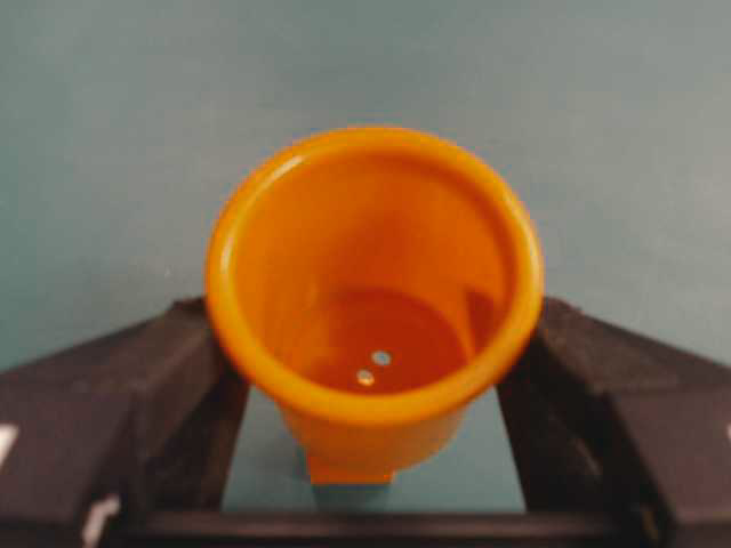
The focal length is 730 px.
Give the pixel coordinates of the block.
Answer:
(350, 468)

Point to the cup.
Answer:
(371, 274)

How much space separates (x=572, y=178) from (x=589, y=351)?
0.186 meters

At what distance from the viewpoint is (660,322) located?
0.791 ft

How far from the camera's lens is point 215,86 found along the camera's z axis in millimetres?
298

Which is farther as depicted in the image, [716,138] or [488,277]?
[716,138]

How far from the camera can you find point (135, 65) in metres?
0.304

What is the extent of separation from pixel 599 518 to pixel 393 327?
0.082 metres

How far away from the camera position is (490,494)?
8.24 inches

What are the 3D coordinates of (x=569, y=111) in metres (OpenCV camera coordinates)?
(0.088, -0.064, 0.294)

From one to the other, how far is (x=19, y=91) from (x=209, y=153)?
8.7 cm

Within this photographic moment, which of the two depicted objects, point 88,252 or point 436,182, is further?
point 88,252

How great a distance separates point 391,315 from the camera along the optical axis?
0.522 ft

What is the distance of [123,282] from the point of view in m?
0.246

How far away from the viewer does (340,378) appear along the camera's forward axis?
0.515ft

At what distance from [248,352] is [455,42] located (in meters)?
0.241

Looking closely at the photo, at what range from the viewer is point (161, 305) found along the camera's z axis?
9.52 inches

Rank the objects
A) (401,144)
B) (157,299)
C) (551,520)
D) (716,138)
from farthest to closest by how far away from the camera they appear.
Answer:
1. (716,138)
2. (157,299)
3. (401,144)
4. (551,520)

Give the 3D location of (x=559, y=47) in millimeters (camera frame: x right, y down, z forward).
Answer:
(90, -96, 314)
